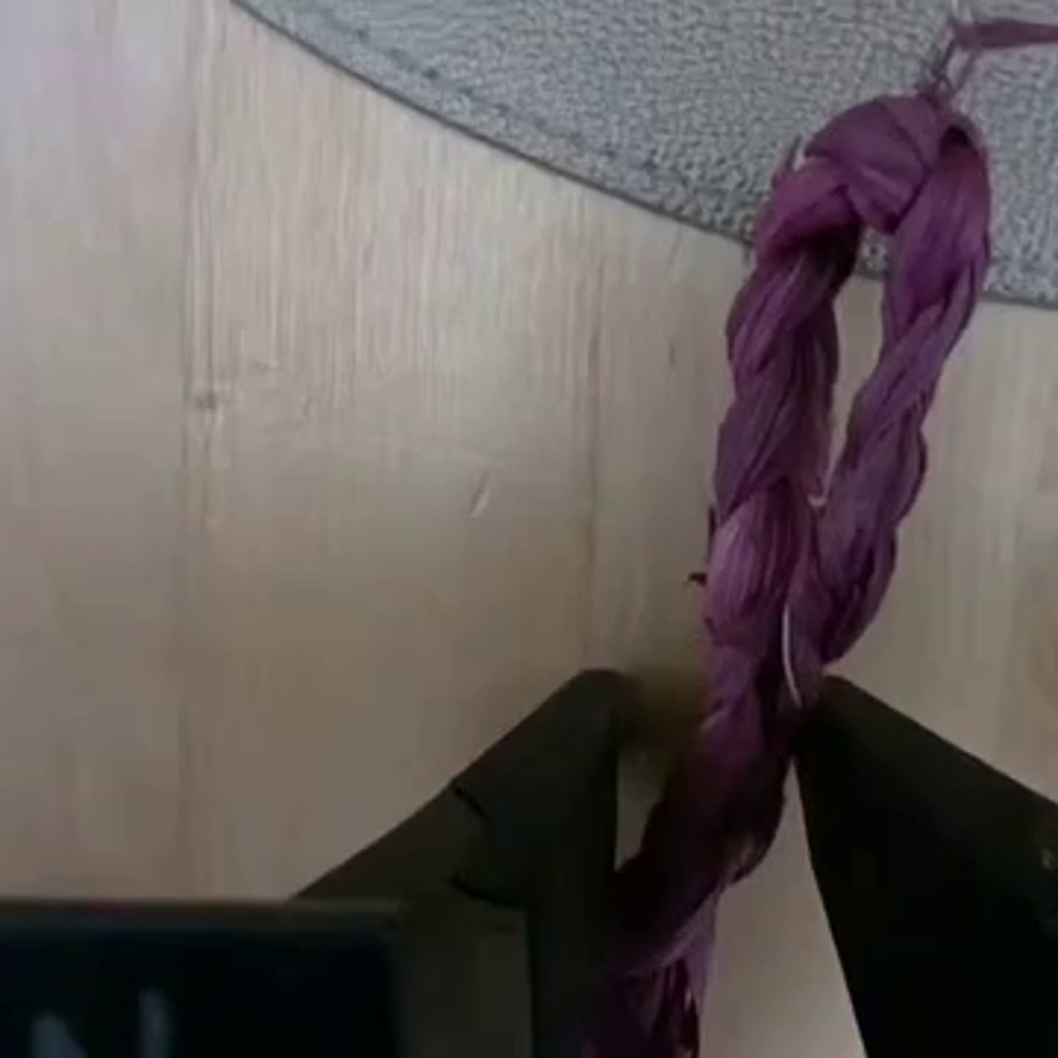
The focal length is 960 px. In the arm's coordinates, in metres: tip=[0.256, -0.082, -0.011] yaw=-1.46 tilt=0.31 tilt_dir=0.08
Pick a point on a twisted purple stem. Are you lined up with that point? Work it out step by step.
Twisted purple stem: at (797, 530)
Spot straight below the gripper: (702, 704)
Error right in the image ≈ 0.008 m
Error up in the image ≈ 0.020 m
Image right, in the arm's axes = (cos(yaw), sin(yaw)) = (cos(-1.46), sin(-1.46)) = (0.111, -0.994)
Image up, in the arm's axes = (-sin(yaw), cos(yaw)) = (0.994, 0.111)
Move = error right × image right + error up × image up = 0.008 × (0.111, -0.994) + 0.020 × (0.994, 0.111) = (0.021, -0.006) m
Target = tip + move = (0.256, -0.082) + (0.021, -0.006) = (0.277, -0.088) m
Distance to move = √(0.021² + (-0.006)²) = 0.022 m
Lined up (within 0.02 m)? 0.022 ≥ 0.02, so no
